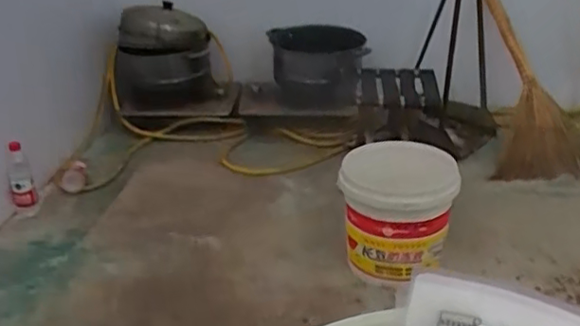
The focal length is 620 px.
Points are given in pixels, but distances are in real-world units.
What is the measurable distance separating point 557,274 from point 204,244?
85.1cm

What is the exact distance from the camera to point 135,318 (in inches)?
49.50

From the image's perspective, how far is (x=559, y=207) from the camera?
62.62 inches

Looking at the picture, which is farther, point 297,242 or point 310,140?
point 310,140

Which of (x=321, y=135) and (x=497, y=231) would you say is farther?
(x=321, y=135)

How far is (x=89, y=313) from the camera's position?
1351mm

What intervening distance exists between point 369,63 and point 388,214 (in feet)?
2.857

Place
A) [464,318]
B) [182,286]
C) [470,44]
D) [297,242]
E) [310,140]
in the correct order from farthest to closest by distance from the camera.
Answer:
[310,140] → [470,44] → [297,242] → [182,286] → [464,318]

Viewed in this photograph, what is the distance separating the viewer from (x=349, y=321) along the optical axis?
25.93 inches

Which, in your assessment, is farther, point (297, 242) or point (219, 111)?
point (219, 111)

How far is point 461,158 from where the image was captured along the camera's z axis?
2.025m

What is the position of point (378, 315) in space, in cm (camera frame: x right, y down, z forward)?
(9.6, 16.5, 66.7)

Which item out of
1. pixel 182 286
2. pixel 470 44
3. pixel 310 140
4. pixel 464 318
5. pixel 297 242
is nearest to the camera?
pixel 464 318

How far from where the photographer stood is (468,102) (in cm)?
204.2

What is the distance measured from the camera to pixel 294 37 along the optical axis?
2.251 metres

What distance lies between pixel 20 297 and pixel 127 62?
94.7 cm

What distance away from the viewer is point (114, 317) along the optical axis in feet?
4.205

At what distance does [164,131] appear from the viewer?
209.3cm

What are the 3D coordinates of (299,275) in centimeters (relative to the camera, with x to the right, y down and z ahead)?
(2.1, 26.3, 144.3)

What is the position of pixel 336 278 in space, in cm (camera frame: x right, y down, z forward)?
(10.8, 26.5, 141.6)

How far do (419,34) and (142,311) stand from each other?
1339 millimetres

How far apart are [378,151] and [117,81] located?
1.164 m

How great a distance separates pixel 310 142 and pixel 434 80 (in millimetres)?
457
